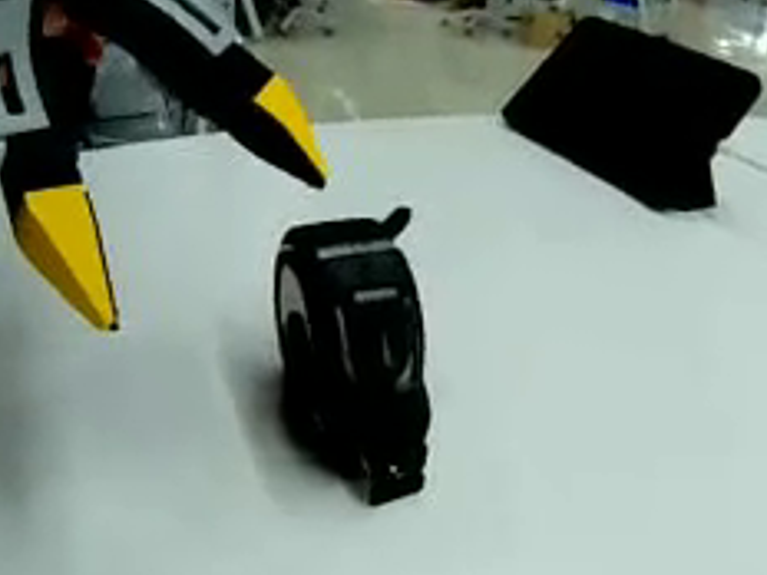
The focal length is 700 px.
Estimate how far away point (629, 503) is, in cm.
27.1
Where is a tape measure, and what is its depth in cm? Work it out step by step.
Pixel: (348, 355)
Endpoints: (335, 221), (374, 502)
Span in pixels = sqrt((374 - 335)**2 + (502 - 221)**2) = 284 px
Actual span ~ 11.1 cm
Distance = focal length * actual span / span in pixels = 700 * 11.1 / 284 = 27.4 cm
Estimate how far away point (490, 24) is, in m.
4.714
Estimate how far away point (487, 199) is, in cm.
51.6
